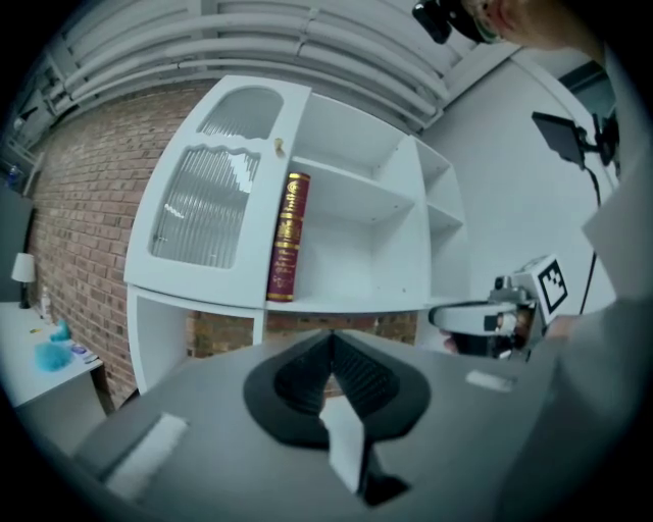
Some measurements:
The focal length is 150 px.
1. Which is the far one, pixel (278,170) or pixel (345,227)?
Pixel (345,227).
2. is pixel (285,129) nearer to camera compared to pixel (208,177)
No.
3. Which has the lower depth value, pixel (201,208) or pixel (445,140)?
Pixel (201,208).
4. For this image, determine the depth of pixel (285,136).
30.0 cm.
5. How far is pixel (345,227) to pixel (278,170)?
37.4 cm.
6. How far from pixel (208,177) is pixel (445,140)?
151.3 cm.
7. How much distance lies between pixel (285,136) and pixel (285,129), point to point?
2.2 cm.
